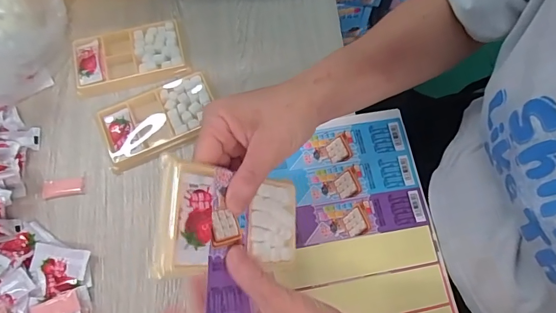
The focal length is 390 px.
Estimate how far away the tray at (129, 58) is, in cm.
46.2
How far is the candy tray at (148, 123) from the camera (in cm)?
43.4
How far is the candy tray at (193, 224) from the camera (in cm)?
29.0
